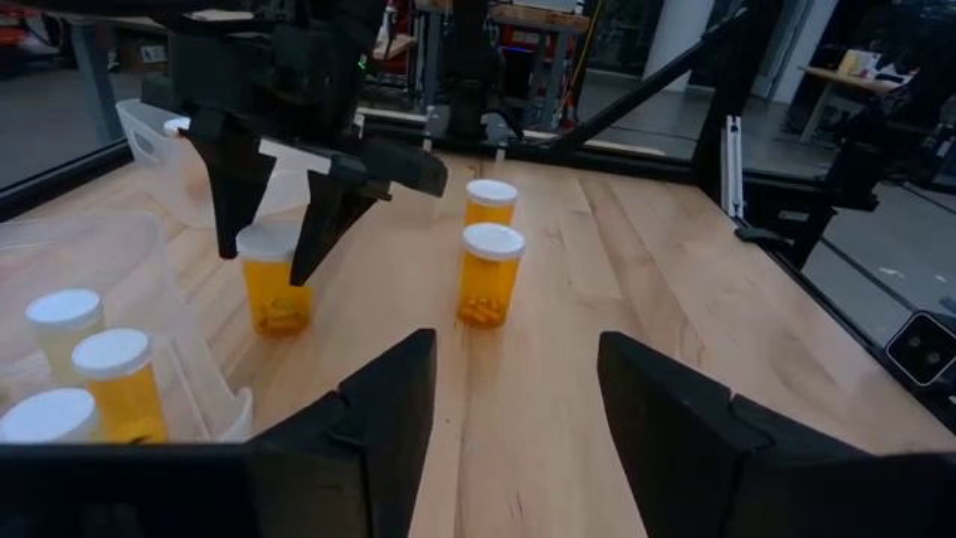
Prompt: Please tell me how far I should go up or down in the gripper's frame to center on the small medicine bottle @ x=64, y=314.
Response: It's 3.5 centimeters down in the gripper's frame.

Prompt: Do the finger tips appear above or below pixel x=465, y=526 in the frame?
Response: In the frame, the finger tips are above pixel x=465, y=526.

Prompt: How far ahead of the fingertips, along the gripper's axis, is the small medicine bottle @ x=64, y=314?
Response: Still 9.9 centimeters.

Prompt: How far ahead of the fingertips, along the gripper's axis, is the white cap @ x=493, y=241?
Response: Still 22.3 centimeters.

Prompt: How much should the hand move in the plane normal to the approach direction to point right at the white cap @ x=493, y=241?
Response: You'd move 0.3 centimeters left and 3.7 centimeters down.

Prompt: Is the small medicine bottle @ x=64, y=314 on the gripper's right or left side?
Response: Left for the small medicine bottle @ x=64, y=314.

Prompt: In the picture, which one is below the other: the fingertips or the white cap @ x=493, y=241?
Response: In the picture, the fingertips are below the white cap @ x=493, y=241.

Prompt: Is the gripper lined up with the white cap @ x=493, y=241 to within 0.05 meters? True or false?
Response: true

